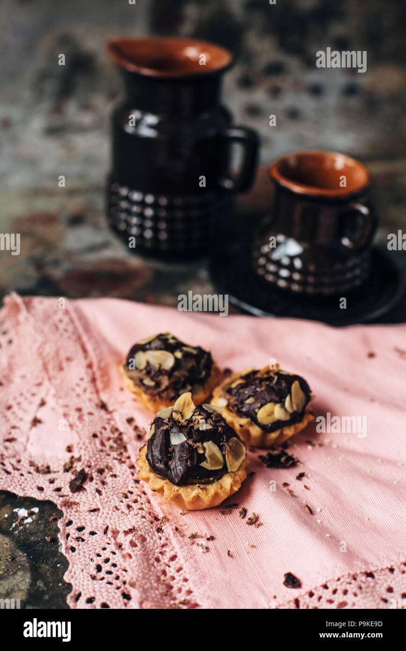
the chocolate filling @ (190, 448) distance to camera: 52.1 centimeters
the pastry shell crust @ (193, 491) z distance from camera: 51.8 centimeters
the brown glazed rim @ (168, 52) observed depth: 70.5 centimeters
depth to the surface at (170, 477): 52.1 centimeters
